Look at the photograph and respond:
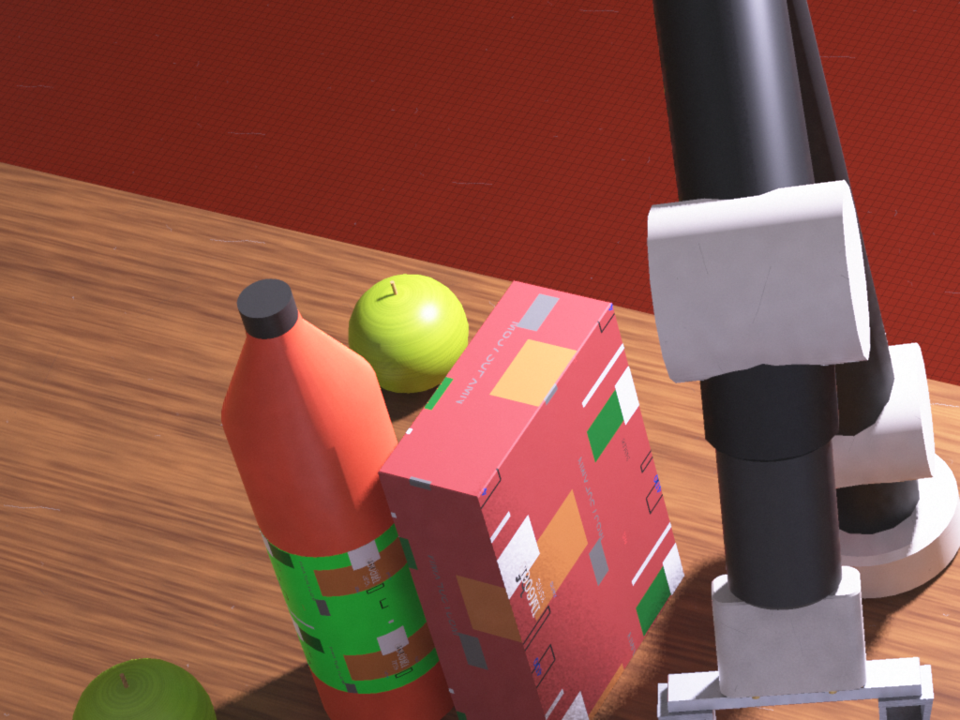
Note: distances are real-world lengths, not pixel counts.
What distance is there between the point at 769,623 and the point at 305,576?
0.539 meters

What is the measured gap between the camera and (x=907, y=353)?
2390 mm

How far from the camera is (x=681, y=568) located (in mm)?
2488

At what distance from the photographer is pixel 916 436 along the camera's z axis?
237.4 cm

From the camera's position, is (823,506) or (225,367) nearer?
(823,506)

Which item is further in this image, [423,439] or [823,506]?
[423,439]

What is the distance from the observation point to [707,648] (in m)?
2.450

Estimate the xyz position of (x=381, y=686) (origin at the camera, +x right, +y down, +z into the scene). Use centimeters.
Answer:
(-5.6, 18.5, 242.2)

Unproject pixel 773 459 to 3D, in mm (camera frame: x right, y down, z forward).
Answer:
(125, 43, 1820)

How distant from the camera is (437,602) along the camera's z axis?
7.708 ft

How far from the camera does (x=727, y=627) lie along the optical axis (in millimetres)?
1876

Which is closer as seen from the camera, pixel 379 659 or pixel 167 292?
pixel 379 659

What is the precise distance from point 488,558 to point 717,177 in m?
0.519

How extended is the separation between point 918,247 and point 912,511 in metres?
1.237

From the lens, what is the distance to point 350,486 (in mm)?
2318

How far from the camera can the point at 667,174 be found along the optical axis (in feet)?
12.456

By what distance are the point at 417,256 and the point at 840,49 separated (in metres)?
0.433

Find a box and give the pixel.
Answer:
(534, 512)
